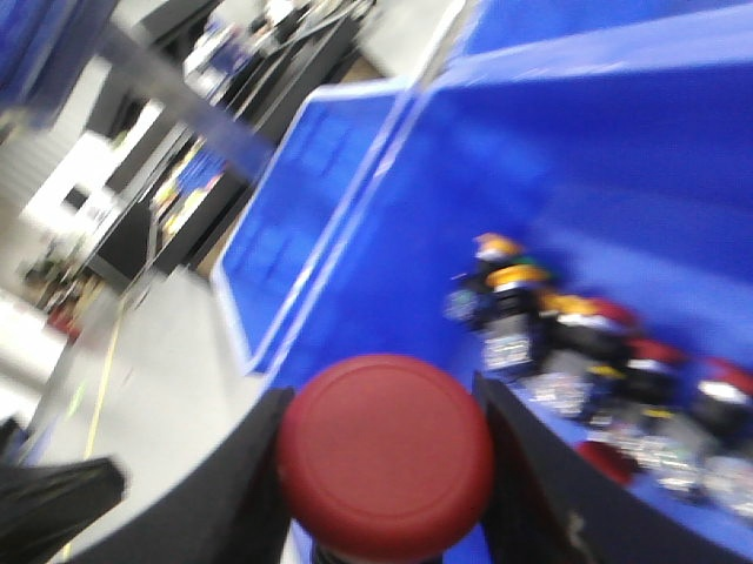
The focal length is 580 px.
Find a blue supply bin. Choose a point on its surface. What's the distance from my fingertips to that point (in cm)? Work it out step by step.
Where the fingertips would meet: at (387, 427), depth ≈ 11.7 cm
Blue supply bin: at (335, 141), depth ≈ 94.6 cm
Ahead = object depth − fingertip depth = 94.6 − 11.7 = 82.9 cm
Right of the fingertips ≈ -6.3 cm
Down from the fingertips ≈ -23.9 cm
Distance = √(ahead² + right² + down²) = √(82.9² + (-6.3)² + (-23.9)²) = 86.5 cm
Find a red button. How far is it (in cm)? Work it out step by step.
Position in the image: (385, 458)
Edge pixels: (278, 458), (492, 458)
Size in the image = 492 − 278 = 214 px
Physical size ≈ 3.4 cm
Distance = focal length × physical size ÷ size in the image = 580 × 3.4 ÷ 214 = 9.2 cm
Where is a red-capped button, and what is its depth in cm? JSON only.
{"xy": [650, 349], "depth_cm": 35.3}
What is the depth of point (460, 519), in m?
0.087
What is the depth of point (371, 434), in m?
0.094
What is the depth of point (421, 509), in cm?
8.7
